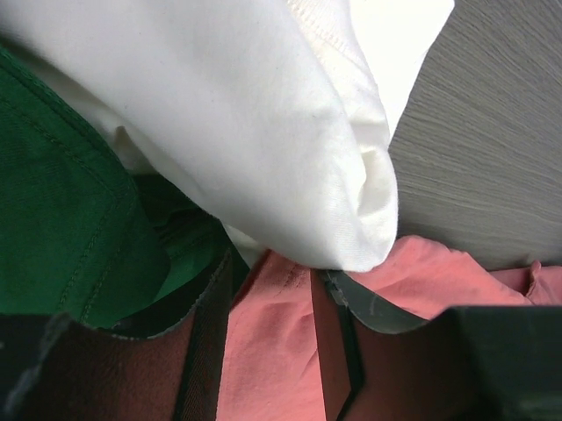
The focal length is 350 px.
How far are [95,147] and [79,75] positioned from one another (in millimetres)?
18

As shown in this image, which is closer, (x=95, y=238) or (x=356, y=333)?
(x=356, y=333)

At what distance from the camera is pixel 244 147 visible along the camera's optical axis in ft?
0.342

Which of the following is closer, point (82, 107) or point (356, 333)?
point (356, 333)

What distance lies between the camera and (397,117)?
0.209 meters

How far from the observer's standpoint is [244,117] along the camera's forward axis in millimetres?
102

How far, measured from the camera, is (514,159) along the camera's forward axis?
1.063ft

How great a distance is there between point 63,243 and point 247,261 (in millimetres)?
76

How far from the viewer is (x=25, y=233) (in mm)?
91

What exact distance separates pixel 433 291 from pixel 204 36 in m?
0.257

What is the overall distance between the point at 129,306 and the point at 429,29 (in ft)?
0.663

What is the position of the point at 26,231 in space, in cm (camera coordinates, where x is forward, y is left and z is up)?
(9.1, 6.8, -0.5)

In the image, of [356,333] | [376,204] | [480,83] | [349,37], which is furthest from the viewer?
[480,83]

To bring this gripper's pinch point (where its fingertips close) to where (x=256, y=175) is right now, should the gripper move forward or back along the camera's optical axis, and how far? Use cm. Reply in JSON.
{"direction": "back", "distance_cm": 4.1}

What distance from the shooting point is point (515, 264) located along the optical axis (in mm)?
429

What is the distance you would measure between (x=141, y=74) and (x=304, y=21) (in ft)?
0.182

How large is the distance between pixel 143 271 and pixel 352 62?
0.105 m

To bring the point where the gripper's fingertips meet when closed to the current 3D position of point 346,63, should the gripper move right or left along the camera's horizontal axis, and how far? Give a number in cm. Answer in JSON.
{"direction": "right", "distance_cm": 2.7}

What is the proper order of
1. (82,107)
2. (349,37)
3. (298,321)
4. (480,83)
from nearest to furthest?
1. (82,107)
2. (349,37)
3. (298,321)
4. (480,83)

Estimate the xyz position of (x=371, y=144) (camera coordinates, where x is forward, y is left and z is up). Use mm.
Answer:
(144, -37, 28)

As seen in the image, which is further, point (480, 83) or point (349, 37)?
point (480, 83)

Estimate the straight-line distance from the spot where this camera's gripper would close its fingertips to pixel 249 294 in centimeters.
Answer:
2.3

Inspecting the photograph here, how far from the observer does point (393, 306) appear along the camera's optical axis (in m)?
0.088

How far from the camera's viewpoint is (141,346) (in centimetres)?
4.7

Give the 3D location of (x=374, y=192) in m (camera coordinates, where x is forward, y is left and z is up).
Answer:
(0.148, -0.040, 0.009)

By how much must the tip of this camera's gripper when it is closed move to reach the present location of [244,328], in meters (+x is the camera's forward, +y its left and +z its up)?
(0.021, 0.015, -0.039)

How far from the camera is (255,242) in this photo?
147mm
